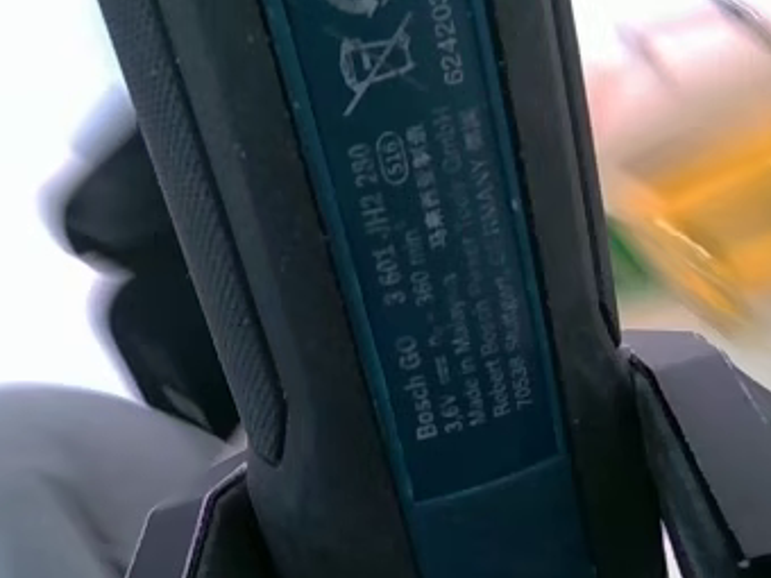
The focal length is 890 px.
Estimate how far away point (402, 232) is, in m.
0.061
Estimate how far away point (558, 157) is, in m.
0.063
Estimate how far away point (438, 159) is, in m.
0.060
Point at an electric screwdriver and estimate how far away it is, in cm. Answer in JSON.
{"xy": [336, 12], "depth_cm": 5.7}
